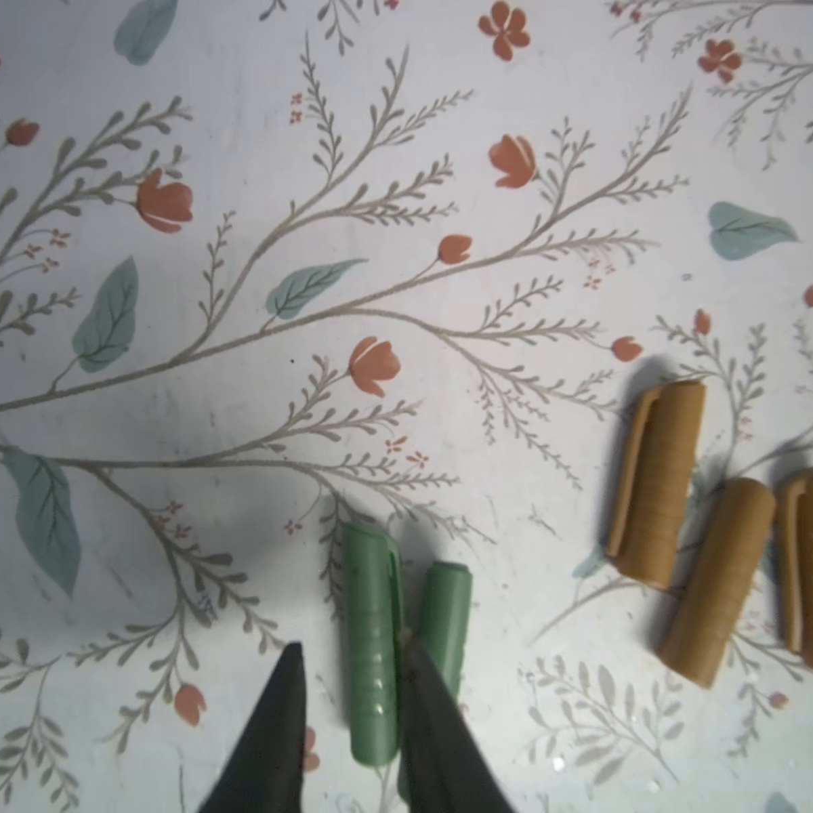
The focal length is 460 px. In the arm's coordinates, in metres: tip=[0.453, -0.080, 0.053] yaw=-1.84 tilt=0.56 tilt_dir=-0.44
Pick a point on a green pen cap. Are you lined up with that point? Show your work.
Green pen cap: pixel (372, 634)
Going straight down, the gripper lands at: (340, 616)
Error right in the image ≈ 0.008 m
Error up in the image ≈ -0.003 m
Image right, in the arm's axes = (cos(yaw), sin(yaw)) = (cos(-1.84), sin(-1.84)) = (-0.266, -0.964)
Image up, in the arm's axes = (-sin(yaw), cos(yaw)) = (0.964, -0.266)
Move = error right * image right + error up * image up = 0.008 * (-0.266, -0.964) + (-0.003) * (0.964, -0.266) = (-0.005, -0.007) m
New position = tip + move = (0.453, -0.080) + (-0.005, -0.007) = (0.448, -0.087) m
Length of the move = sqrt((-0.005)^2 + (-0.007)^2) = 0.009 m
Lined up (within 0.02 m)? 0.009 < 0.02, so yes
